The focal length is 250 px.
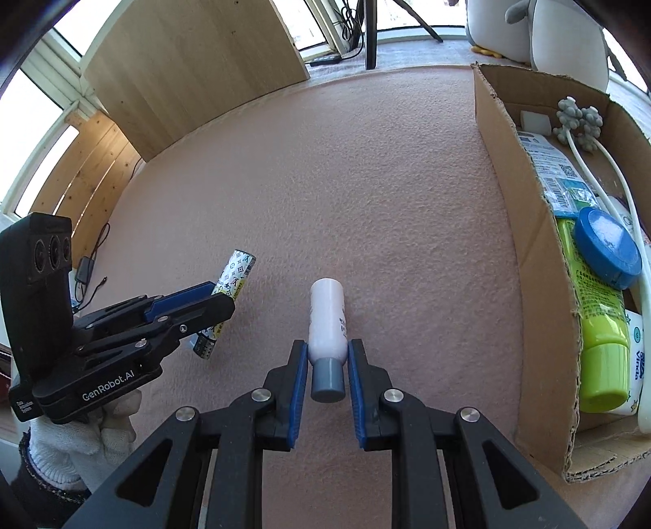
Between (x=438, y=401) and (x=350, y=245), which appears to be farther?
(x=350, y=245)

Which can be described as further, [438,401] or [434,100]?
[434,100]

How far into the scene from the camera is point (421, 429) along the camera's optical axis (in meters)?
0.061

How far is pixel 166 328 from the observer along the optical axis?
0.382 feet

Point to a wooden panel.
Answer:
(196, 68)

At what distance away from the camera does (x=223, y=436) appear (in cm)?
5.7

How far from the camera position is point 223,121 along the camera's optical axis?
1.262 feet

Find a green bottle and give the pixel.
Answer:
(595, 334)

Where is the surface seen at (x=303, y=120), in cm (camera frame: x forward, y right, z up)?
(26.4, -2.8, 20.1)

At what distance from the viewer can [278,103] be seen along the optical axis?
318 millimetres

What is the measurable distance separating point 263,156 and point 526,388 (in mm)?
318

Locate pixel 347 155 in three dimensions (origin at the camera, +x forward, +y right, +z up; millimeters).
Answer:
(208, 19, 116)

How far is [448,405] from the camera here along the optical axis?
0.112 metres

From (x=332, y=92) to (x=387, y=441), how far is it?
0.372 m

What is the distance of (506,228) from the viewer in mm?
132

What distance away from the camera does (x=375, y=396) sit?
0.081m

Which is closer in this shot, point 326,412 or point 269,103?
point 326,412

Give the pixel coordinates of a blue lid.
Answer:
(607, 252)

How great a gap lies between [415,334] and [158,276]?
292 mm

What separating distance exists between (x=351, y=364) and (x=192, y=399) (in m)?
0.159

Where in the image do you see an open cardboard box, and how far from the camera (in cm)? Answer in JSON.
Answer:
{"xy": [524, 228], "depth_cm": 10.2}

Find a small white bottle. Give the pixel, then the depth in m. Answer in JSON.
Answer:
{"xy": [327, 322], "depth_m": 0.125}
